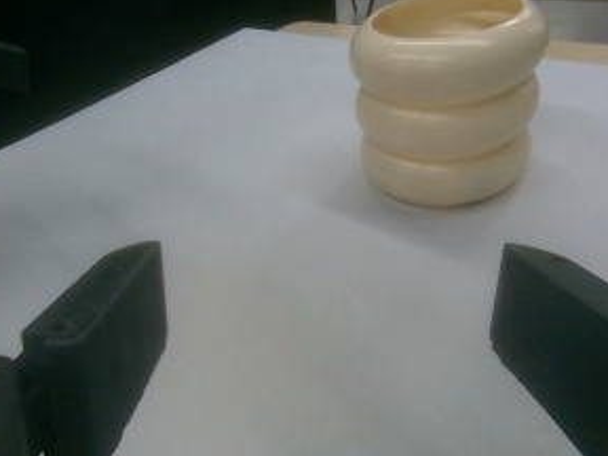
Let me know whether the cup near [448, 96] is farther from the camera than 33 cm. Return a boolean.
false

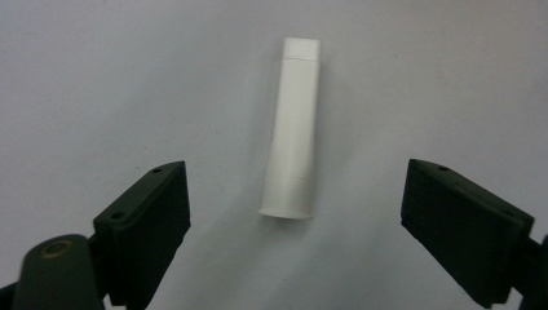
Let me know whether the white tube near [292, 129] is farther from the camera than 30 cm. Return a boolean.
false

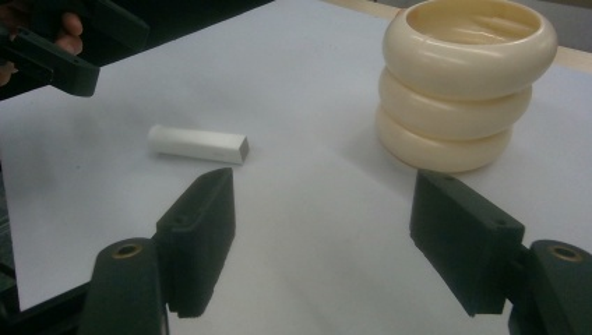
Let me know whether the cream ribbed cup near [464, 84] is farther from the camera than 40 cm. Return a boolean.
false

